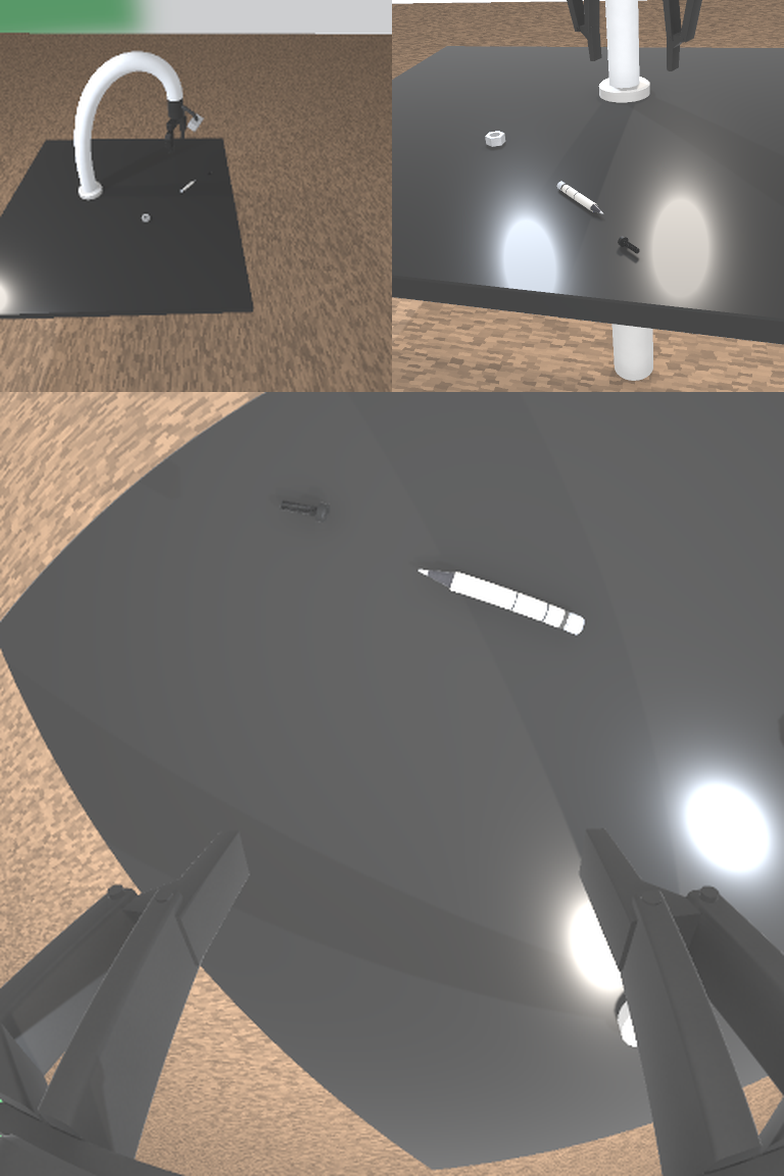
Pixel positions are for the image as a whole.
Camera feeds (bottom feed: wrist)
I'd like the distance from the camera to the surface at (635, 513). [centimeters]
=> That's 21.3 centimeters.
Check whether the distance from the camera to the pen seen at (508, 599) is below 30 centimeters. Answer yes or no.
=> yes
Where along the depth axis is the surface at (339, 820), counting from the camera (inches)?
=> 12.5 inches from the camera.
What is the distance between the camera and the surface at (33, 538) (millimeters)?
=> Its depth is about 869 millimeters.
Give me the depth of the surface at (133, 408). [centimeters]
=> Around 72.9 centimeters.
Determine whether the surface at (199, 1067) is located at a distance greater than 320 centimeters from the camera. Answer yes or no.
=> no
